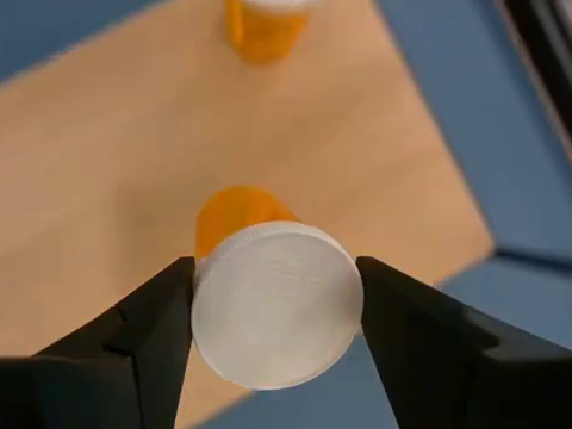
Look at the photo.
Find the depth of the orange medicine bottle at (269, 292).
Options: 57 mm | 92 mm | 148 mm
Answer:
92 mm
camera to pixel (442, 312) distance pls
Options: 110 mm | 76 mm | 52 mm
Answer:
76 mm
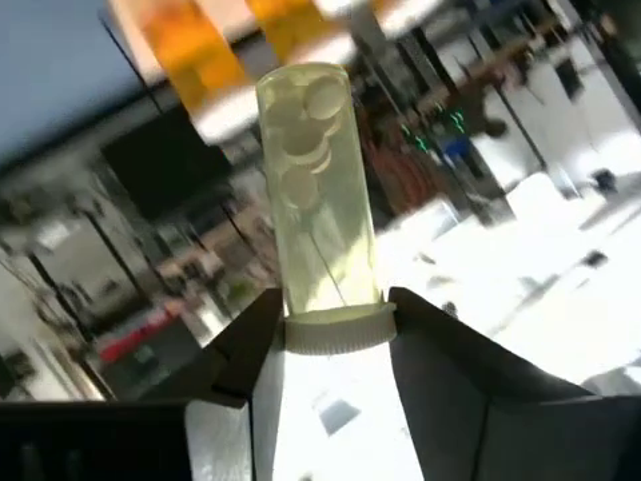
Find the depth of the pale vial at (315, 187).
Options: 59 mm | 94 mm
Answer:
94 mm
camera to pixel (90, 229) distance pls
Options: 19924 mm | 3006 mm | 10607 mm | 5647 mm
Answer:
3006 mm
